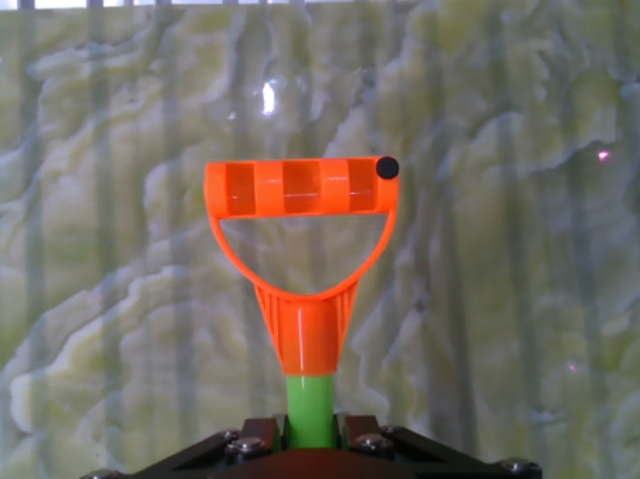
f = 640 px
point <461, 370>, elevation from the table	0.0 cm
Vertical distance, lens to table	37.4 cm
